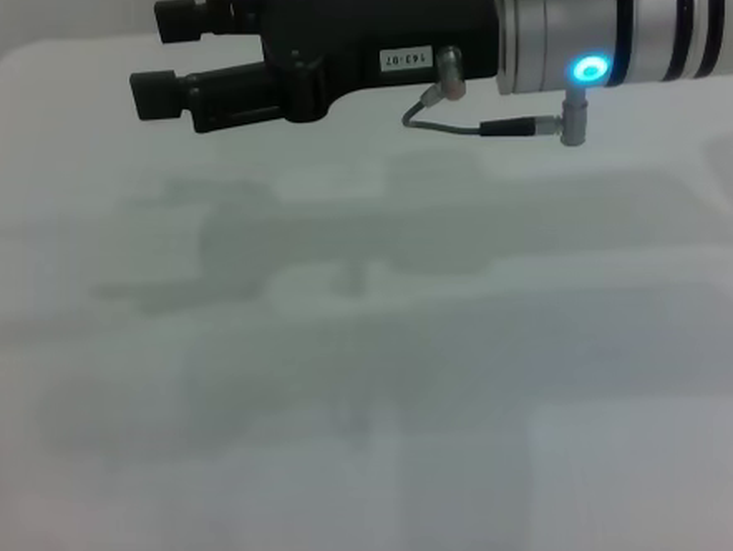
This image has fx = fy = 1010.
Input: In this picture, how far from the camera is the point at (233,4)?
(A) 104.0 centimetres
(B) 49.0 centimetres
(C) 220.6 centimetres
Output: (B)
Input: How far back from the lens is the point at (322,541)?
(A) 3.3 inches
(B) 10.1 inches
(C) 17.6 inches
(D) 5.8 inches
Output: (C)
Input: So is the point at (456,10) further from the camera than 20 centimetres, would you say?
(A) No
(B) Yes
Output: (B)
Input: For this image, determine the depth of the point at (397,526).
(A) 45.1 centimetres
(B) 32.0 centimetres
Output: (A)
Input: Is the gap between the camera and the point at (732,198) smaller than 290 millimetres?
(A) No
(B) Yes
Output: (A)
